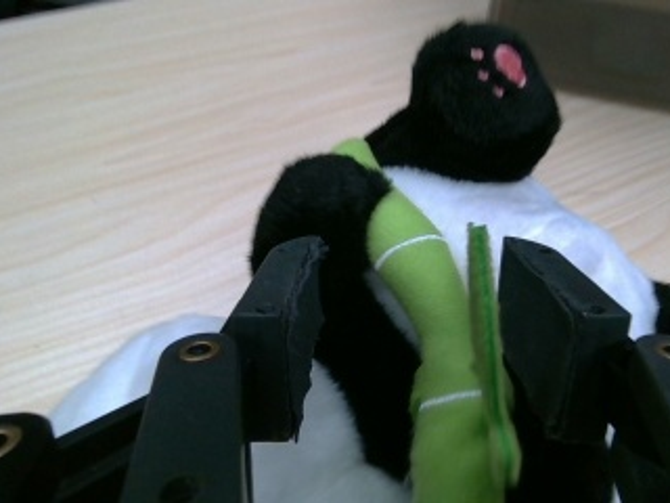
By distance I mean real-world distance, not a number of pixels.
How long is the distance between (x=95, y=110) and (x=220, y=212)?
0.418ft

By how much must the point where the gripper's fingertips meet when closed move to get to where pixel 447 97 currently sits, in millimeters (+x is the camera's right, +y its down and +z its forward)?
(21, -63, 47)

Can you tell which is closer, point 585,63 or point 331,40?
point 585,63

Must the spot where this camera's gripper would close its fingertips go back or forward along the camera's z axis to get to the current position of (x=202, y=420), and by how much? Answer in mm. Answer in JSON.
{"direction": "back", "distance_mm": 56}

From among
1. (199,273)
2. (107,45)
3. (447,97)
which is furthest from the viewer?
(107,45)

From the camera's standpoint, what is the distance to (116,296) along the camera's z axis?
0.776 ft

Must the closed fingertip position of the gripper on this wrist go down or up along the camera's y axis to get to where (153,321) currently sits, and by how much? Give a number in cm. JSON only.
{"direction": "down", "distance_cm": 2.7}

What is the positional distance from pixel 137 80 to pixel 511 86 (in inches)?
10.50

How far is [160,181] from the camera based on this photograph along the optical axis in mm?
275

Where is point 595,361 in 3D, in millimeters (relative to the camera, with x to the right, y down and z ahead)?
(42, 18, 70)

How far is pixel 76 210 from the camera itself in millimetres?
267

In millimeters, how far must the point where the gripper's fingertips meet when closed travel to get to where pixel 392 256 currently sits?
9

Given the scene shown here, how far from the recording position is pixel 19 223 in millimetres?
265

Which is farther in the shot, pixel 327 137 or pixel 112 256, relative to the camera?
pixel 327 137

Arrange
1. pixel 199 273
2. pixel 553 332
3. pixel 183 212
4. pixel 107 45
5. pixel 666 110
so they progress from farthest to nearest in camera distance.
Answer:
pixel 107 45, pixel 666 110, pixel 183 212, pixel 199 273, pixel 553 332

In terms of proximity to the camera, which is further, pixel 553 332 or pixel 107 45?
pixel 107 45

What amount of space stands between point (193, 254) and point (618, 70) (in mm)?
288

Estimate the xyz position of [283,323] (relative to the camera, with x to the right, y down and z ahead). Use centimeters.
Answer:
(-0.8, 1.2, 7.4)

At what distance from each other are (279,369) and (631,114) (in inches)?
12.40

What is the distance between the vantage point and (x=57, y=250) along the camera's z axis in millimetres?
253

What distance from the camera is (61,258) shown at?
9.86 inches

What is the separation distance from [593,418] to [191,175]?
251 mm

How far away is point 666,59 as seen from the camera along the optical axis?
0.859 ft

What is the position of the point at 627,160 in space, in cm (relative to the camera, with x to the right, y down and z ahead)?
(18.0, -5.6, 26.5)

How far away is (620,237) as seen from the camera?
23.7cm

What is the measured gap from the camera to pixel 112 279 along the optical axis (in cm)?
24.2

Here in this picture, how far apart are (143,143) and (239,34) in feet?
0.40
